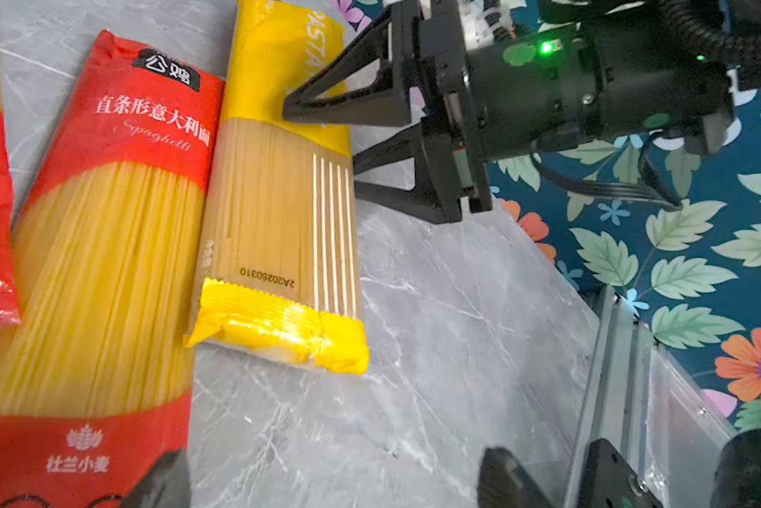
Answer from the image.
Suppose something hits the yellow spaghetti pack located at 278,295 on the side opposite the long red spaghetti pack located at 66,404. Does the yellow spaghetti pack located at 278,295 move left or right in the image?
Left.

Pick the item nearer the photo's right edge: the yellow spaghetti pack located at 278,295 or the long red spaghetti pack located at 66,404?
The yellow spaghetti pack.

